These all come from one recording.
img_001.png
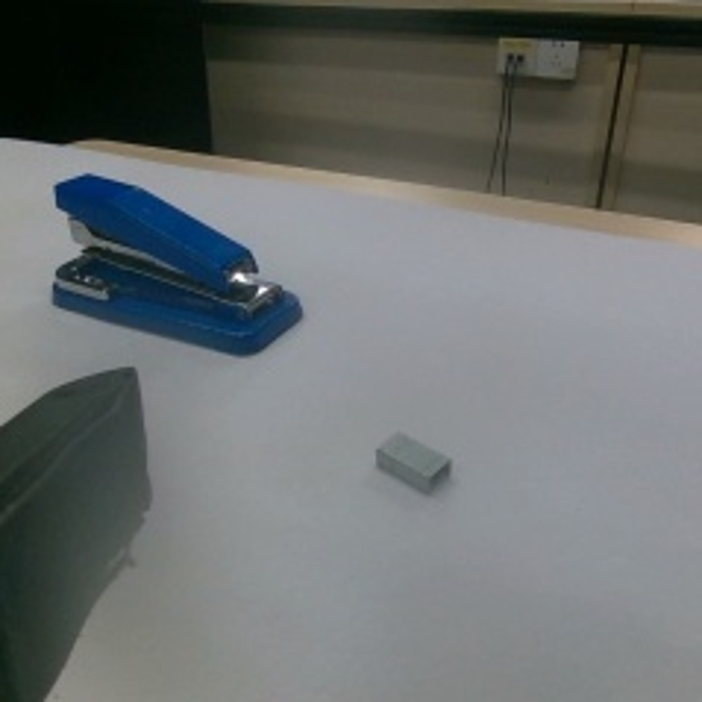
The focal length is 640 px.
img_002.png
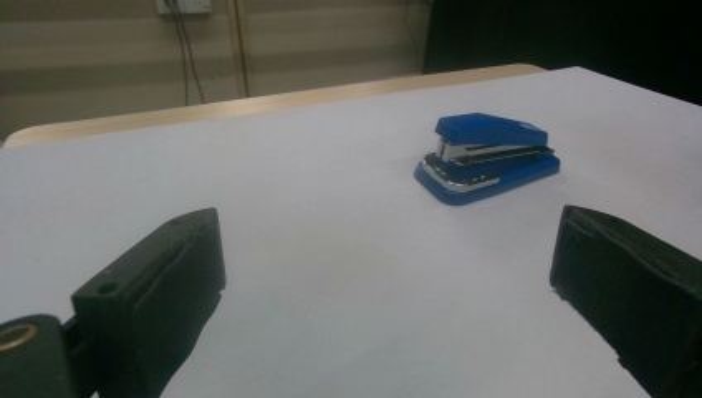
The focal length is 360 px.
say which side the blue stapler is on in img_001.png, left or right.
left
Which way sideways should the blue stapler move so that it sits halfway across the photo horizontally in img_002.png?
left
